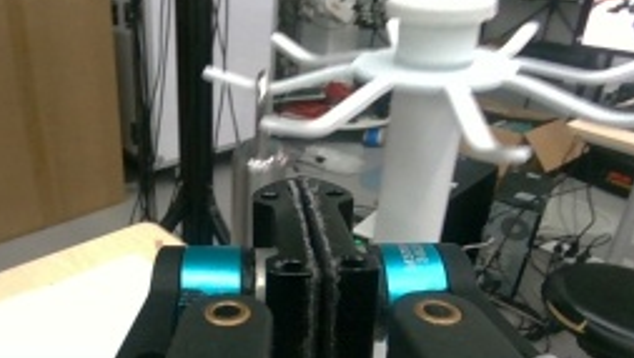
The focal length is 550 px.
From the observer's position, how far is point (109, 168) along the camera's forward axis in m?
2.18

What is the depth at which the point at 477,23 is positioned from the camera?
0.14 m

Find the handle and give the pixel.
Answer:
(261, 93)

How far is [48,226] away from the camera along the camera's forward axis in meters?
2.04

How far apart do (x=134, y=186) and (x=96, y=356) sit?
192.7 cm

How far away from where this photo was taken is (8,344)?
58.9 cm

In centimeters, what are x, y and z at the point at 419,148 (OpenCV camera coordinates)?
(2.6, -0.8, 14.8)

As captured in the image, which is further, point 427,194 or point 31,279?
point 31,279

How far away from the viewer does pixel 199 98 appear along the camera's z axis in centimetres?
155.9

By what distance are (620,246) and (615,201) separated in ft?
3.02

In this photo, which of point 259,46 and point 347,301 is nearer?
point 347,301

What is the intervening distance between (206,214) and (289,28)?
6.166ft

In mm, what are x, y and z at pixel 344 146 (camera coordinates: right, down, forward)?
(144, -182, 3150)

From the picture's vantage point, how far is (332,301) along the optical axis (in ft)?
0.26

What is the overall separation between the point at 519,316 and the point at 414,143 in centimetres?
182.8

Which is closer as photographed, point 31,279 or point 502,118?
point 31,279

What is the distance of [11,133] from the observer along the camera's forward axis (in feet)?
5.97

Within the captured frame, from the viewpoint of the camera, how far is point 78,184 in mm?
2087
